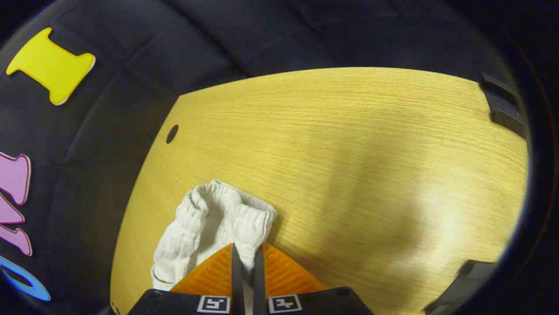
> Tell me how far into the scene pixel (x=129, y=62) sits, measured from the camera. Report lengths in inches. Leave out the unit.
14.2
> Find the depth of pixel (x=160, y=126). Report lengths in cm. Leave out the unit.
49.5
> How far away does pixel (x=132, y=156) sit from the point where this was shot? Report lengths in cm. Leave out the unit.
43.0
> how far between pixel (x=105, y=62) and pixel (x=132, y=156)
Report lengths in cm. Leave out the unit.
34.4
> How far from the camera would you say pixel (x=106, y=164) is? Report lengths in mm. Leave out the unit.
365
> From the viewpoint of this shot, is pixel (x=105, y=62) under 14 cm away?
Nope.
